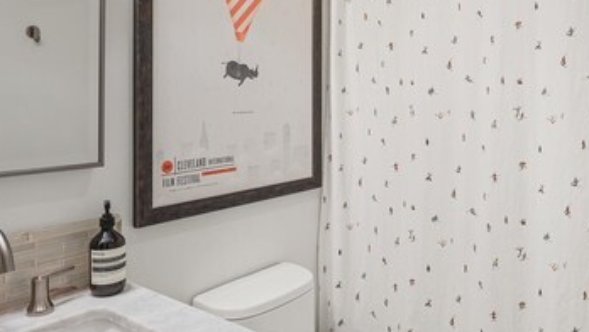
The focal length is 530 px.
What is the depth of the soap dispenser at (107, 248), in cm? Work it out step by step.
Opposite edges: (107, 200), (107, 296)
Physical size ≈ 24.4 cm
Size in the image = 296 − 200 = 96 px
Depth = focal length × physical size / size in the image = 530 × 24.4 / 96 = 134.7 cm
